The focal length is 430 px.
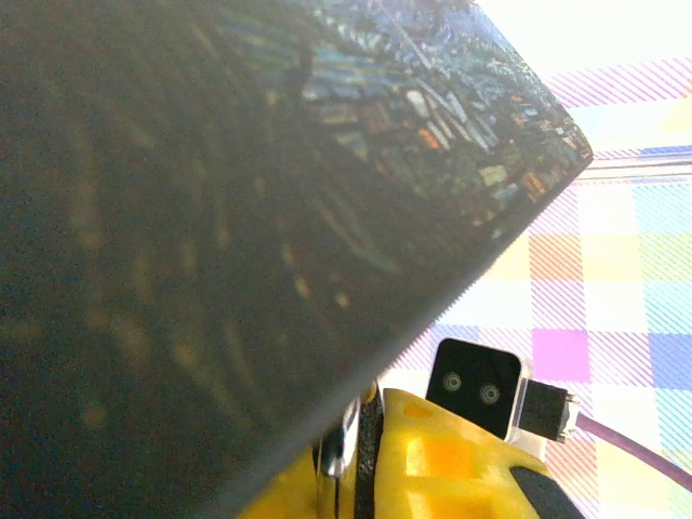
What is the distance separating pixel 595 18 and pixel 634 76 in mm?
132

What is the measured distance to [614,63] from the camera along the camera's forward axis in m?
0.564

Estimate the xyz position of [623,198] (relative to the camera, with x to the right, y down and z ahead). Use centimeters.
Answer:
(51.8, -11.4, 76.7)

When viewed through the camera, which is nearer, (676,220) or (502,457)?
(502,457)

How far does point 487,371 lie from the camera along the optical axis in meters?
0.196

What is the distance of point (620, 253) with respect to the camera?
742 mm

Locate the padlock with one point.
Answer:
(341, 447)

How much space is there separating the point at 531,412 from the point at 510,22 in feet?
1.653

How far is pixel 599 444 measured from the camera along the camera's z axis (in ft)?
2.194

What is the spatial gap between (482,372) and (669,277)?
70.9cm

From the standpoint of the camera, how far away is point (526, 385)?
191 mm

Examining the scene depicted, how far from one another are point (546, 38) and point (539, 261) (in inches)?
15.26

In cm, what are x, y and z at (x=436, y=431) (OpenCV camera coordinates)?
(1.7, 2.9, 7.3)

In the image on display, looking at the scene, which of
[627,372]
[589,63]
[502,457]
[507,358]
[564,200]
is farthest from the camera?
[564,200]

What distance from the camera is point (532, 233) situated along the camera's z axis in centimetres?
79.6

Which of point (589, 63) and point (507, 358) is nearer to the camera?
point (507, 358)

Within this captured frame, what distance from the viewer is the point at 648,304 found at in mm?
706

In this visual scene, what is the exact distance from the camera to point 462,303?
79.4 centimetres
